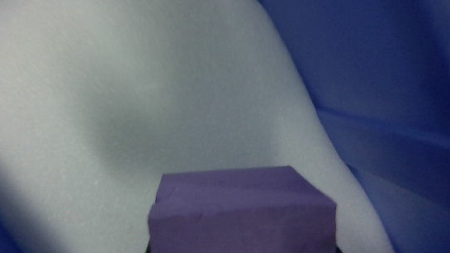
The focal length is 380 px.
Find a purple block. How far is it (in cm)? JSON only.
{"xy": [243, 238], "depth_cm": 11.8}
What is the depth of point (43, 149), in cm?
19.5
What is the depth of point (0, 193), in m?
0.195
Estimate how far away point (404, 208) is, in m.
0.164
